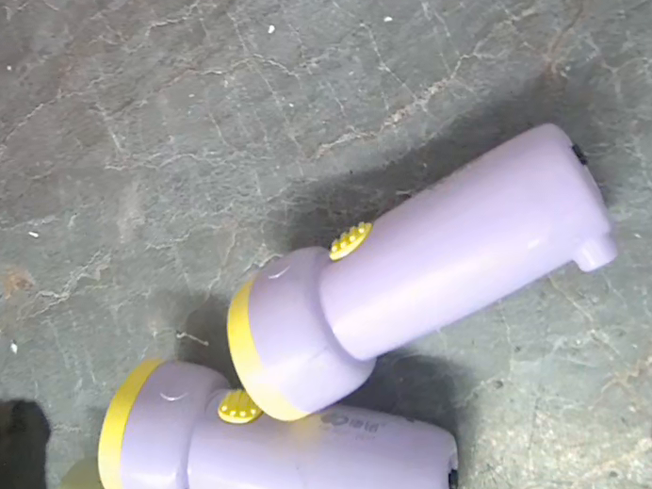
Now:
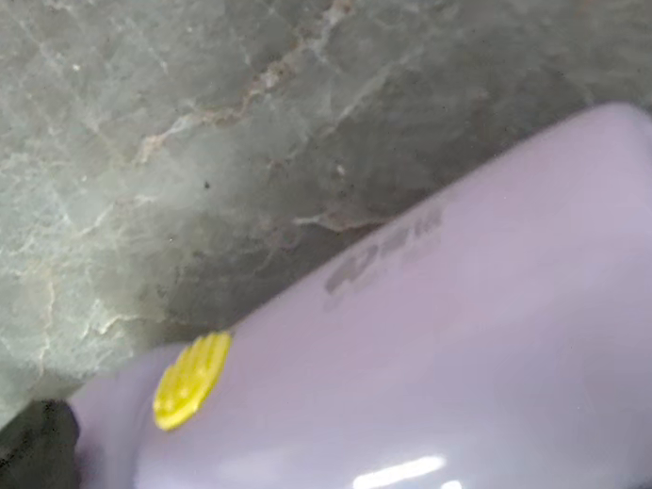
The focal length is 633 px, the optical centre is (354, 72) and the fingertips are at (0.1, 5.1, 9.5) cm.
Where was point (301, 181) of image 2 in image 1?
[403, 171]
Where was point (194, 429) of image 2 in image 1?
[354, 257]
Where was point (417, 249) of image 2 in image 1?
[468, 175]
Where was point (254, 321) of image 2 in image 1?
[385, 216]
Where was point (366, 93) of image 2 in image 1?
[443, 127]
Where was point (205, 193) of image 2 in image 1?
[348, 177]
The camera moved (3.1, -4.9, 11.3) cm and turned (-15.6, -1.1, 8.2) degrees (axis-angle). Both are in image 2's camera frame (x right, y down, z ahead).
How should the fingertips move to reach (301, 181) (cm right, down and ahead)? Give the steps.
Same point in image 1: (403, 171)
Lens distortion: small
With the camera's turn undone = (403, 171) rotated by (15.6, 1.1, -8.2) degrees = (416, -11)
Shift in y = -11 − 181 = -192 px
Pixels from centre = -11 − 72 = -83 px
Depth = (focal length × move down − pixels from centre × move ahead) ÷ shift = (633 × (-4.9) − (-83) × 11.3) ÷ (-192) = (-3101.7 − (-937.9)) ÷ (-192) = -2163.8 ÷ (-192) = 11.3 cm
Right of the camera = (x − centre x) × depth ÷ focal length = (301 − 354) × 11.3 ÷ 633 = -0.9 cm
Down from the camera = (y − centre y) × depth ÷ focal length = (181 − 72) × 11.3 ÷ 633 = 1.9 cm
Offset = (right, down, depth) − fingertips = (-0.9, 1.9, 11.3) − (0.1, 5.1, 9.5) = (-1.0, -3.2, 1.8) cm
Between the fingers? no
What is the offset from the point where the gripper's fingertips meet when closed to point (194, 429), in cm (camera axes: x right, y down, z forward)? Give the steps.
Same point in image 1: (354, 257)
Lens distortion: small
With the camera's turn undone = (354, 257) rotated by (15.6, 1.1, -8.2) degrees = (379, 78)
Shift in y = 78 − 429 = -351 px
Pixels from centre = 78 − 72 = 6 px
Depth = (focal length × move down − pixels from centre × move ahead) ÷ shift = (633 × (-4.9) − 6 × 11.3) ÷ (-351) = (-3101.7 − 67.8) ÷ (-351) = -3169.5 ÷ (-351) = 9.0 cm
Right of the camera ≈ -2.3 cm
Down from the camera ≈ 4.8 cm
Offset = (right, down, depth) − fingertips = (-2.3, 4.8, 9.0) − (0.1, 5.1, 9.5) = (-2.4, -0.3, -0.5) cm
Between the fingers? maybe
